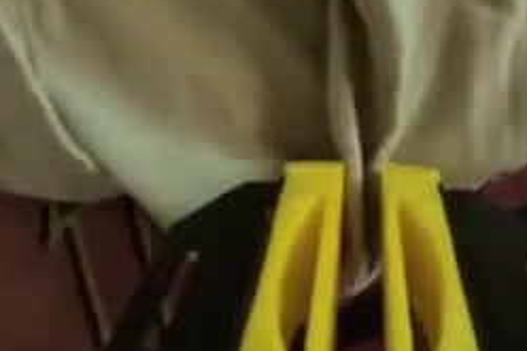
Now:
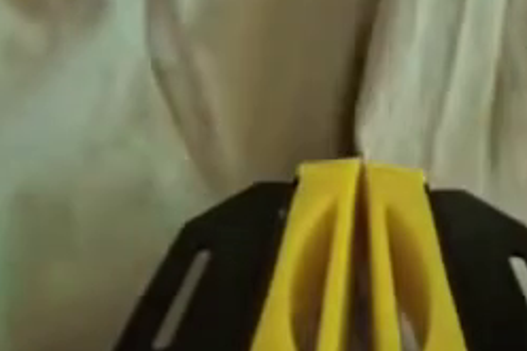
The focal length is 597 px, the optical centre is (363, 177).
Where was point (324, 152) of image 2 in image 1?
out of view
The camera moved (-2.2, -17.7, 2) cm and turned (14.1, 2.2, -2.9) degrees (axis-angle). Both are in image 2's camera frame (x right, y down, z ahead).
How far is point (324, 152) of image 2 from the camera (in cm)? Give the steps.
Same point in image 1: out of view, so can't triangulate
Estimated depth ≈ 20.4 cm
